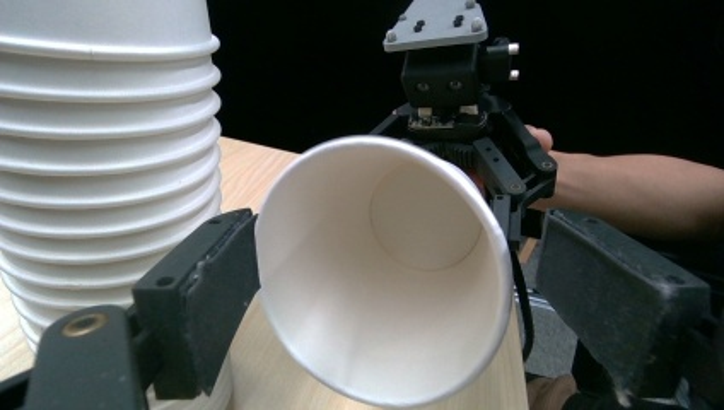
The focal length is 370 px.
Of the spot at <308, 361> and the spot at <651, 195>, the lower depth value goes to the spot at <308, 361>.
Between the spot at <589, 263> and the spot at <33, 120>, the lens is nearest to the spot at <589, 263>.
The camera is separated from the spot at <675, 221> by 360 millimeters.
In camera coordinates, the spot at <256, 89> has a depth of 727 millimeters.
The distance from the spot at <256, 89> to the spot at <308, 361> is 682 millimeters.
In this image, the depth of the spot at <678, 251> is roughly 374 millimeters.
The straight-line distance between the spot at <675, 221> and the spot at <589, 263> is 390 millimeters.
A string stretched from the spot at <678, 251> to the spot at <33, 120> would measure 506 millimeters.
